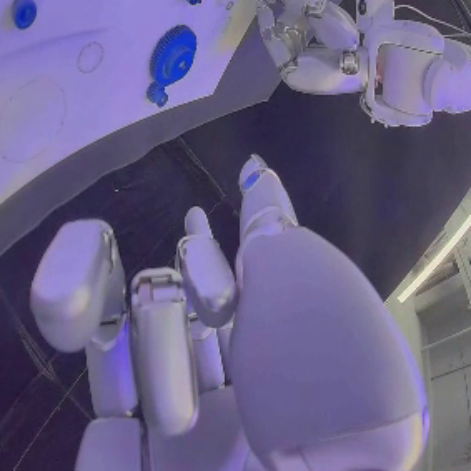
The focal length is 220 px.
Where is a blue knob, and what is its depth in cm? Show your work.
Position in the image: (172, 55)
Edges: (158, 86), (188, 26)
Span in the image = √((188 − 158)² + (86 − 26)²) = 67 px
Physical span ≈ 6.3 cm
Depth = focal length × physical span ÷ span in the image = 220 × 6.3 ÷ 67 = 20.7 cm
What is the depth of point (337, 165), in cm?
98.4
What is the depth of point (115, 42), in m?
0.137
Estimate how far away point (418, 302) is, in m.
2.489
